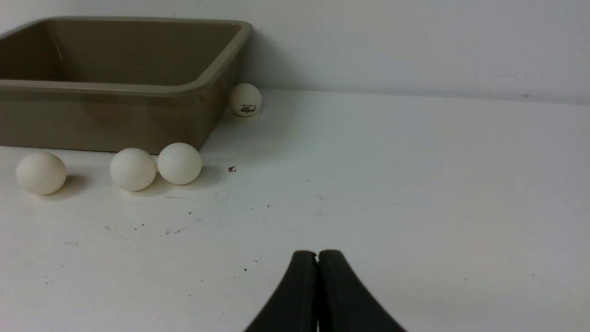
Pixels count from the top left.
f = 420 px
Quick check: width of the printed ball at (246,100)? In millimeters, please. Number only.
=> 40
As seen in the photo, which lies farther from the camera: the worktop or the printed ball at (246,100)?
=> printed ball
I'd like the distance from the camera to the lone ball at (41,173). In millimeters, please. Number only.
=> 381
